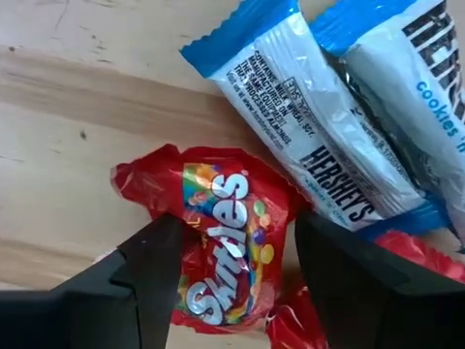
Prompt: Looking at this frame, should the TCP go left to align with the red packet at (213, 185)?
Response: yes

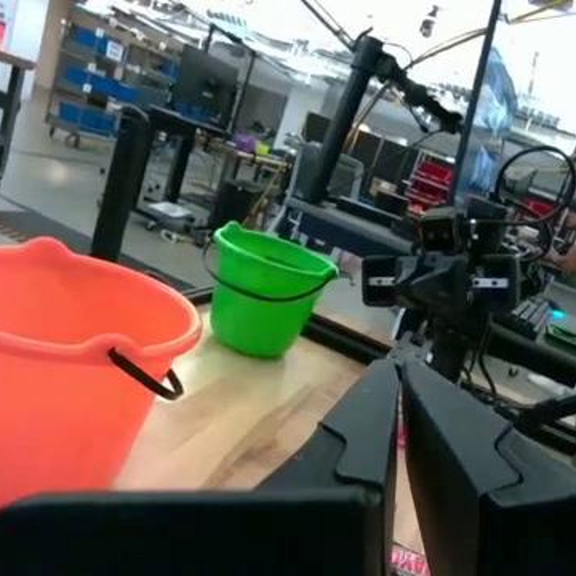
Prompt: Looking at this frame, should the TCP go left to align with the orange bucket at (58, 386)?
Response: yes

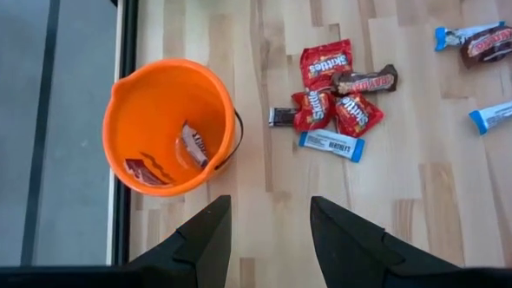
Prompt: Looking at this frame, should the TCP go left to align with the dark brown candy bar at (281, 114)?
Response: no

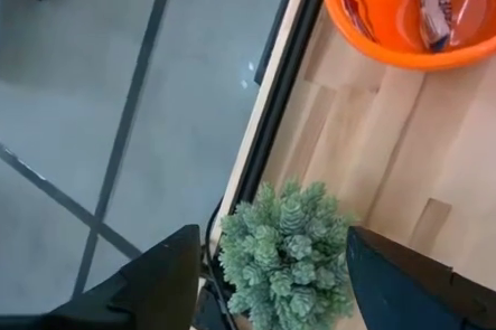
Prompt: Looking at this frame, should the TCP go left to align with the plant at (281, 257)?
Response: no

